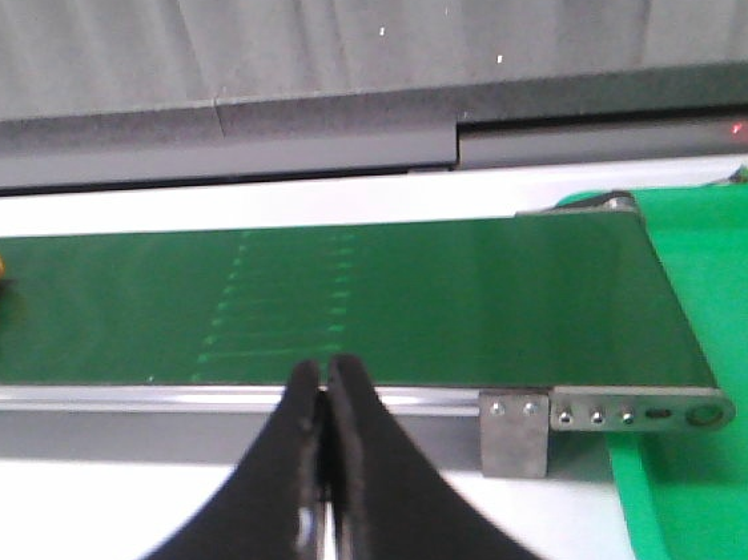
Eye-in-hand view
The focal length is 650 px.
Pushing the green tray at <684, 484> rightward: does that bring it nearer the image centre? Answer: no
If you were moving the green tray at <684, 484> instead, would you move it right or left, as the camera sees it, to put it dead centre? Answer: left
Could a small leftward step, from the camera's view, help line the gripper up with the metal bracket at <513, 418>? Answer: no
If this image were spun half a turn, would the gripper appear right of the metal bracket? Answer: yes
